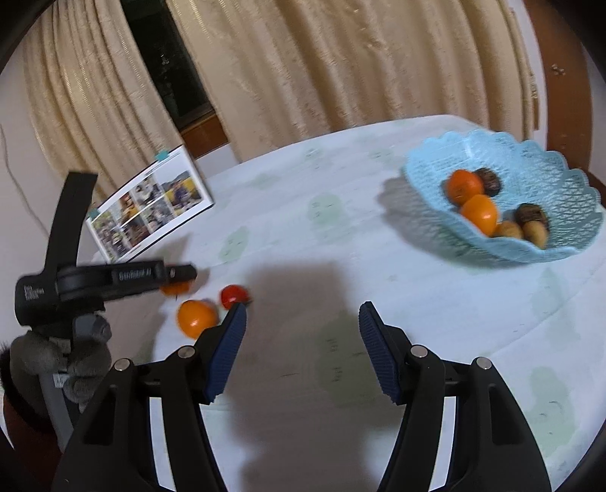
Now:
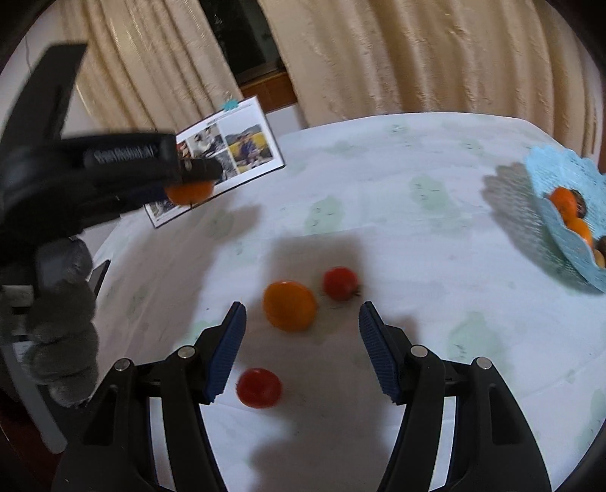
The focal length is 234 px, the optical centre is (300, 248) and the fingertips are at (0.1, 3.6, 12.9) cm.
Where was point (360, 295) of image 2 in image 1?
[250, 306]
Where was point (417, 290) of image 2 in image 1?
[297, 296]
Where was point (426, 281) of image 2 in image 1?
[306, 287]
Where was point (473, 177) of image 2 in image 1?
[373, 184]
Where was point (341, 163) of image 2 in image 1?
[257, 194]
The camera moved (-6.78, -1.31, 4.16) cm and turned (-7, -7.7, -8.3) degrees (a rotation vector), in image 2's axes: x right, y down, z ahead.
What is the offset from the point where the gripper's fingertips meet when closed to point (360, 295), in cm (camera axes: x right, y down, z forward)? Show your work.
In image 1: (250, 306)
Lens distortion: small
Corrected for the turn = (250, 306) rotated by (7, 7.7, 8.3) degrees = (277, 270)
Disparity in x = 277 - 360 = -83 px
Pixels from centre = 277 - 300 = -23 px
Depth = (focal length · move right - pixels from centre · move ahead) / disparity = (234 · (-6.78) - (-23) · 4.16) / (-83) = (-1586.52 - (-95.68)) / (-83) = -1490.84 / (-83) = 18.0 cm
Right of the camera ≈ 4.8 cm
Down from the camera ≈ 3.8 cm
From the fingertips = (right, down, depth) - fingertips = (4.8, 3.8, 18.0) - (0.1, 3.6, 12.9) = (4.7, 0.2, 5.1) cm
Would closing now pinch that exact spot? no
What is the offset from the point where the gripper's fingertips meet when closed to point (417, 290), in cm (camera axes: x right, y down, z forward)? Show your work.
In image 1: (297, 296)
Lens distortion: too large to triangulate
Depth ≈ 15.5 cm
Right of the camera ≈ 8.7 cm
Down from the camera ≈ 3.1 cm
From the fingertips = (right, down, depth) - fingertips = (8.7, 3.1, 15.5) - (0.1, 3.6, 12.9) = (8.6, -0.5, 2.6) cm
Would closing now pinch that exact spot? no
